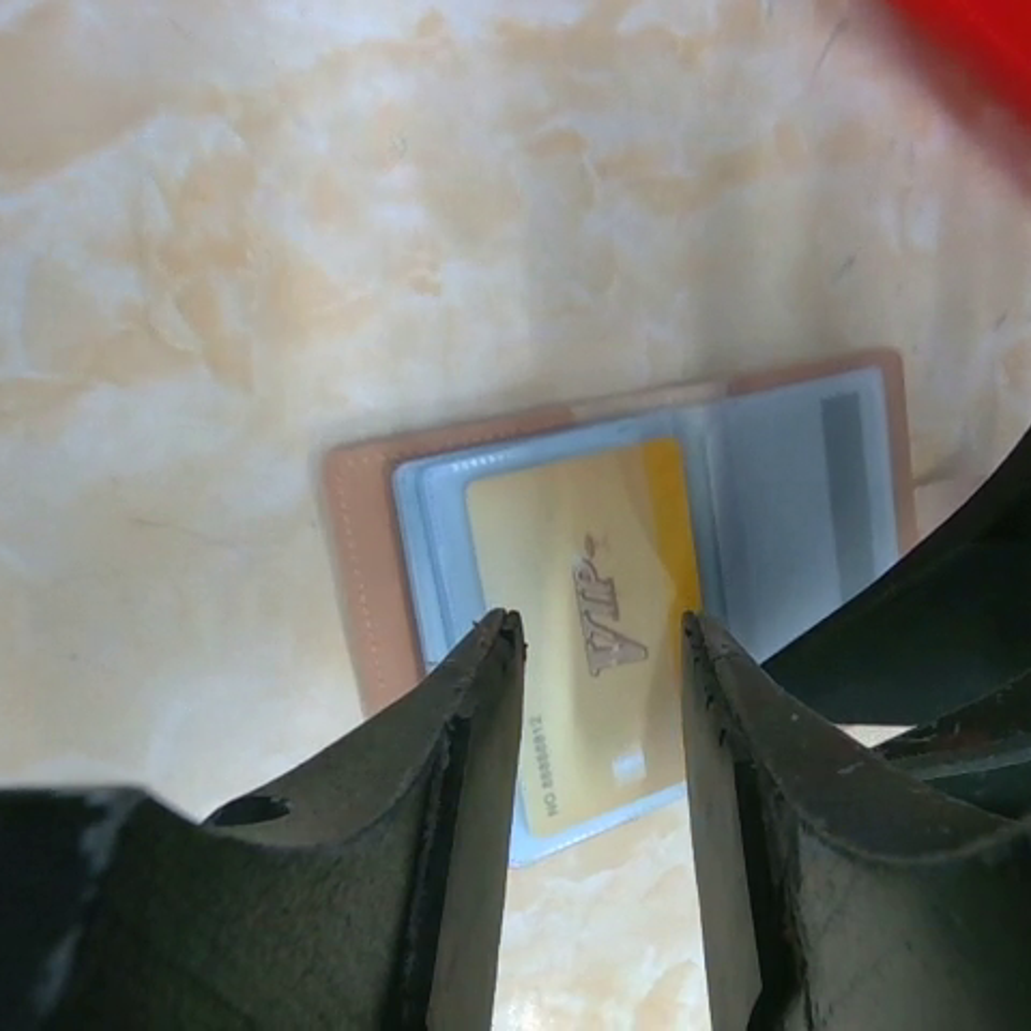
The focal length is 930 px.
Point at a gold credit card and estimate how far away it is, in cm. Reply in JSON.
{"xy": [581, 520], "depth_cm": 22.2}
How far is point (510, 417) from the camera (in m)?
0.212
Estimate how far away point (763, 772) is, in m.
0.085
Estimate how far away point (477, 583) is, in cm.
21.3
